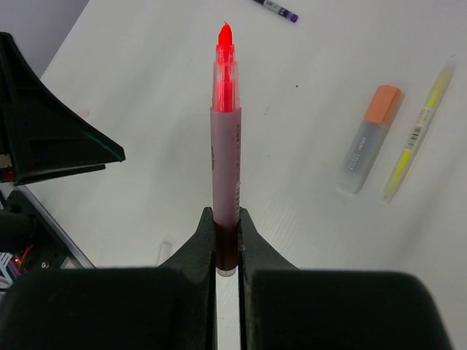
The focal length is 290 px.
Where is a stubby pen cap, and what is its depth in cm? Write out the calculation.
Location: (383, 104)
Endpoints: (375, 122), (392, 86)
Apparent size = sqrt((392 - 375)**2 + (122 - 86)**2) = 40 px
True size ~ 4.2 cm
Depth = focal length * true size / apparent size = 290 * 4.2 / 40 = 30.4 cm
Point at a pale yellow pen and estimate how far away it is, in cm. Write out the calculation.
Location: (418, 131)
Endpoints: (386, 200), (451, 62)
Apparent size = sqrt((451 - 386)**2 + (200 - 62)**2) = 153 px
True size ~ 15.5 cm
Depth = focal length * true size / apparent size = 290 * 15.5 / 153 = 29.4 cm
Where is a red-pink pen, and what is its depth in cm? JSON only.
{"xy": [225, 146], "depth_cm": 10.2}
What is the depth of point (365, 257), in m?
0.267
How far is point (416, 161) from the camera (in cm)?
27.2
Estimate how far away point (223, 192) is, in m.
0.110
